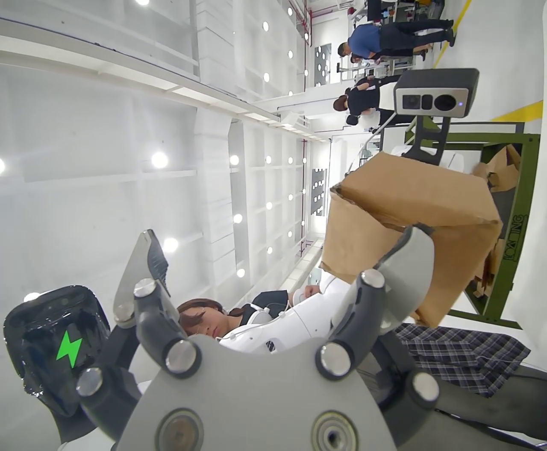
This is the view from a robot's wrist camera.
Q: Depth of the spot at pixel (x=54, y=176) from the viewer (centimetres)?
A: 233.0cm
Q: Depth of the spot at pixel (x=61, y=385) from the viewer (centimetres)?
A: 29.1cm
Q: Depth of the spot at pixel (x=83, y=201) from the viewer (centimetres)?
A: 260.2cm
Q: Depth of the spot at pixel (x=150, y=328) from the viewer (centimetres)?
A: 6.3cm
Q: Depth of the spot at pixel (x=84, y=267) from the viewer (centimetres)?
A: 268.1cm
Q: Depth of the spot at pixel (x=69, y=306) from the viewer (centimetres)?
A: 35.4cm
